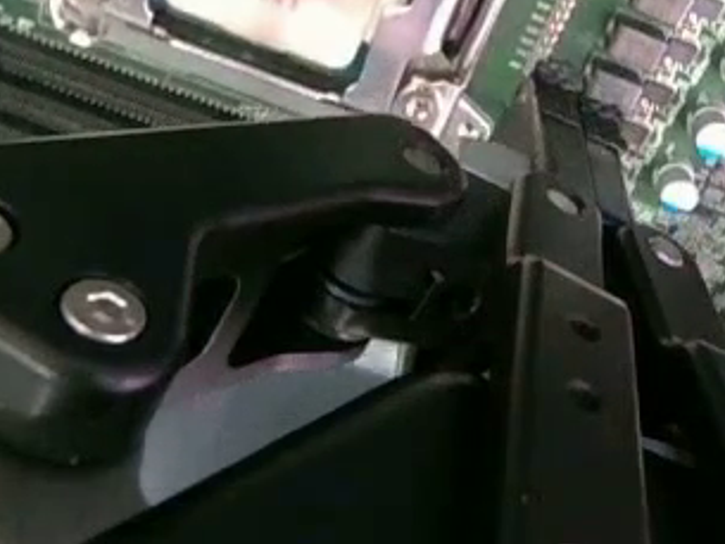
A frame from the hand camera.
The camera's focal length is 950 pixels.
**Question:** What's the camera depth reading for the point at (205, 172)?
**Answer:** Roughly 9.3 centimetres.

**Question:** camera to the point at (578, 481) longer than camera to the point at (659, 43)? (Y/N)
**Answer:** N.

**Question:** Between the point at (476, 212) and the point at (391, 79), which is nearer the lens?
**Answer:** The point at (476, 212).

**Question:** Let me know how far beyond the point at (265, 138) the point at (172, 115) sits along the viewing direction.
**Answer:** Roughly 9.9 centimetres.

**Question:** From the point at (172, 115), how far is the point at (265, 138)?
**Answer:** Roughly 10.5 centimetres.

